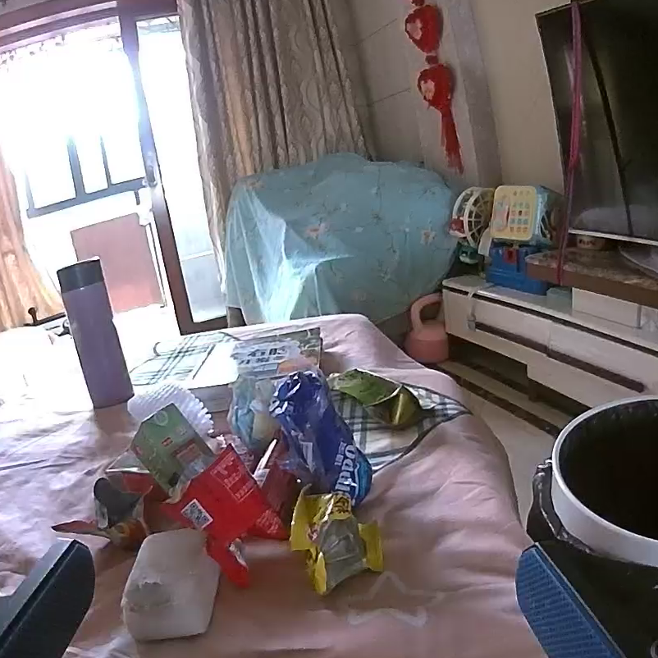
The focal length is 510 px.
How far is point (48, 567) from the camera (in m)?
0.092
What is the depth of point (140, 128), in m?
2.324
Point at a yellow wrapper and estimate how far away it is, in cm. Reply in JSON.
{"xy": [340, 546], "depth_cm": 27.9}
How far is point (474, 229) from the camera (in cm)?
170.6
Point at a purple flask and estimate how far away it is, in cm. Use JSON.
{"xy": [84, 290], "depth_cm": 60.5}
